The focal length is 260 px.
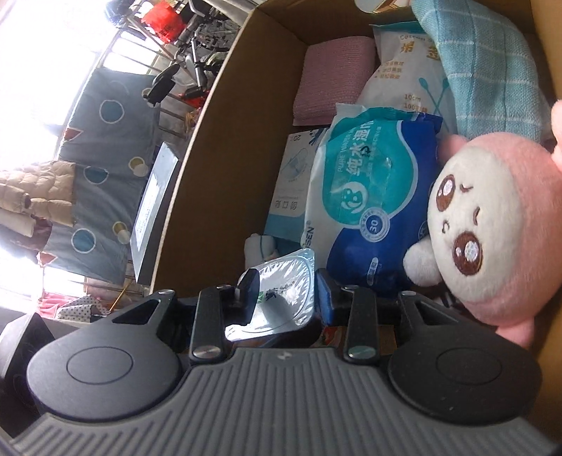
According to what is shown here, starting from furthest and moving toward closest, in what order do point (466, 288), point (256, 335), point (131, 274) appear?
point (131, 274) → point (256, 335) → point (466, 288)

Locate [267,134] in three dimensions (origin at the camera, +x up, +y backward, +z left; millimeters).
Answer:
(84, -264, 17)

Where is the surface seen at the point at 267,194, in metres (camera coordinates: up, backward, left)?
(0.022, -0.273, 0.018)

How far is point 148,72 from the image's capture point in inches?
72.99

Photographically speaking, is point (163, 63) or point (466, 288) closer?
point (466, 288)

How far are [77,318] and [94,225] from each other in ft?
2.90

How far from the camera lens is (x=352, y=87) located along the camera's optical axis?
0.22 m

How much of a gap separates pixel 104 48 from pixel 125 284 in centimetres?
221.1

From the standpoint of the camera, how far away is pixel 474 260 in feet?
0.30

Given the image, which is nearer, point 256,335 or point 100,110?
point 256,335

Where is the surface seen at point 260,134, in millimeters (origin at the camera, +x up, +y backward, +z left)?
(83, -259, 24)

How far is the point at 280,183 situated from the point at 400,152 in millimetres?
139

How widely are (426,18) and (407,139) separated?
116mm

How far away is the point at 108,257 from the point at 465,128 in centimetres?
251.8

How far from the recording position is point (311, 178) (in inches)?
7.38

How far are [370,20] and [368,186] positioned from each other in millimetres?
192

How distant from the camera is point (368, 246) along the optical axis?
15.9cm

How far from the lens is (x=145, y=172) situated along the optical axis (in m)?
2.01

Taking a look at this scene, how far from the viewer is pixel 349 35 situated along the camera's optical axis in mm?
238

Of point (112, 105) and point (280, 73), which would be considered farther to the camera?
point (112, 105)

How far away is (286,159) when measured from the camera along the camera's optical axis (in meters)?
0.27

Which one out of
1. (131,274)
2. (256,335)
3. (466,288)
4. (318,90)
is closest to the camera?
(466,288)

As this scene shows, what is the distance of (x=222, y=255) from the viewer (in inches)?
9.94
